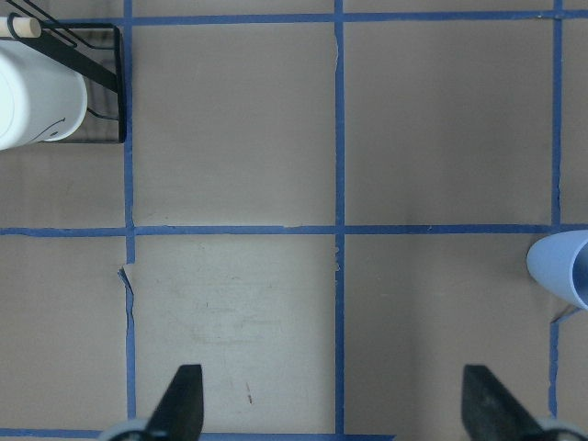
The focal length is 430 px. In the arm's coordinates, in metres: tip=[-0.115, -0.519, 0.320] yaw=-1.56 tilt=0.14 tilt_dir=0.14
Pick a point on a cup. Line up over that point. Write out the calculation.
Cup: at (556, 257)
Where the gripper would land: (315, 280)
Error right in the picture ≈ 0.229 m
Error up in the picture ≈ 0.026 m
Picture right, in the arm's axes = (cos(yaw), sin(yaw)) = (cos(-1.56), sin(-1.56)) = (0.011, -1.000)
Picture up, in the arm's axes = (-sin(yaw), cos(yaw)) = (1.000, 0.011)
Move = error right × picture right + error up × picture up = 0.229 × (0.011, -1.000) + 0.026 × (1.000, 0.011) = (0.029, -0.229) m
New position = tip + move = (-0.115, -0.519) + (0.029, -0.229) = (-0.086, -0.748) m
Length of the move = √(0.029² + (-0.229)²) = 0.231 m
Lined up to begin with (within 0.02 m)? 0.231 ≥ 0.02, so no
